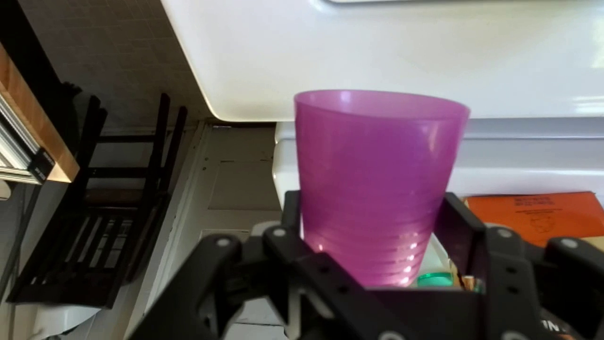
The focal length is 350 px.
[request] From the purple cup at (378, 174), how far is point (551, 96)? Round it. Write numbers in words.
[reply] Eighteen centimetres.
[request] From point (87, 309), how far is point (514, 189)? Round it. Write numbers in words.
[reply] One hundred thirty-five centimetres.
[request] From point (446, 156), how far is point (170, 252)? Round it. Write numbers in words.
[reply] One hundred thirty-four centimetres.
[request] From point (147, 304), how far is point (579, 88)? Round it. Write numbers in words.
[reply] One hundred thirty centimetres.
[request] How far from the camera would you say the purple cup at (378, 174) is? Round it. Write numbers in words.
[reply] Twelve centimetres.
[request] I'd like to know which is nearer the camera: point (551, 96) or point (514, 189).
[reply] Point (551, 96).
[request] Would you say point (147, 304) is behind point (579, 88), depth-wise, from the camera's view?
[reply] Yep.
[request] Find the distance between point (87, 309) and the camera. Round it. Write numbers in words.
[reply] One hundred eighteen centimetres.
